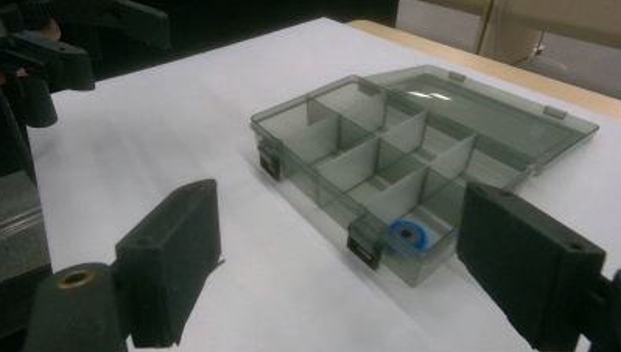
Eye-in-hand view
Prompt: Need the farther of the box @ (x=383, y=153) and pixel (x=397, y=52) from the camera. Reply in plain English.
Response: pixel (x=397, y=52)

Prompt: More than 92 cm between the camera and pixel (x=199, y=75)? Yes or no?
Response: No

Prompt: Which sits further from the lens, pixel (x=59, y=260) or pixel (x=218, y=332)? Reply in plain English.
Response: Pixel (x=59, y=260) is further away.

Prompt: Tell me the distance between the camera and pixel (x=218, y=318). Measure in centimetres. Reply in plain English.
Response: Estimated at 20.4 cm.

